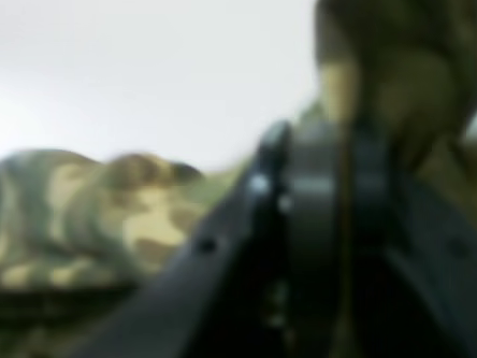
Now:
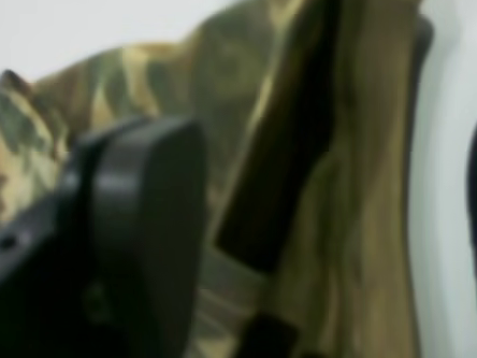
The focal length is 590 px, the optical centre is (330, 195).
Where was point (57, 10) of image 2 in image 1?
[232, 46]
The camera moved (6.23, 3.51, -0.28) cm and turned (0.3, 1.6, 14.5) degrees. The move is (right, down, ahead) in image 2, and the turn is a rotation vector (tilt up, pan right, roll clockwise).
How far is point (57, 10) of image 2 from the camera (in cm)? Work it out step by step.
Match in image 1: (232, 46)
Lens distortion: small
Without the rotation = (232, 46) rotated by (-0.3, -1.6, -14.5) degrees = (181, 80)
Disparity in x = 181 - 57 = 124 px
Pixels from centre = 181 - 330 = -149 px
Depth = (focal length * move right - pixels from centre * move ahead) / disparity = (590 * 6.23 - (-149) * (-0.28)) / 124 = (3675.7 - 41.72) / 124 = 3633.98 / 124 = 29.3 cm
